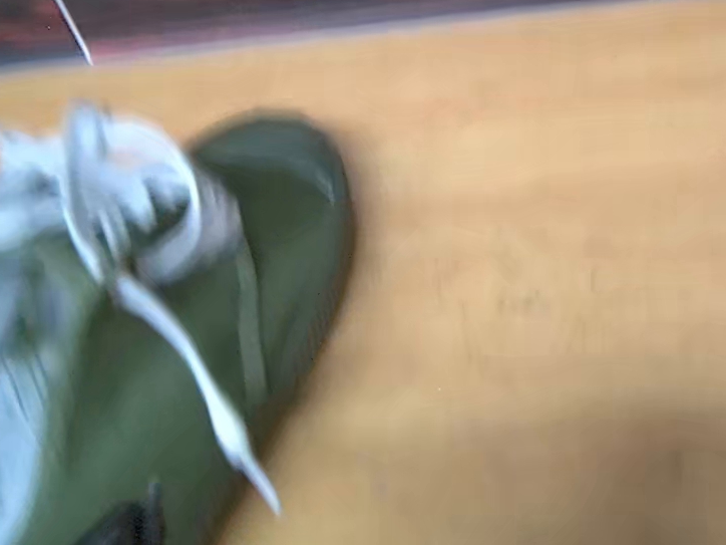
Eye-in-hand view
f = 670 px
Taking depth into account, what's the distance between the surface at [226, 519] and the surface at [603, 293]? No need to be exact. I'd say 158mm.
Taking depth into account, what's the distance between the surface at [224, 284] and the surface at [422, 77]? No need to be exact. I'd say 212mm.
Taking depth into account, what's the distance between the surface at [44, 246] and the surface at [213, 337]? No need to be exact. I'd say 53mm.
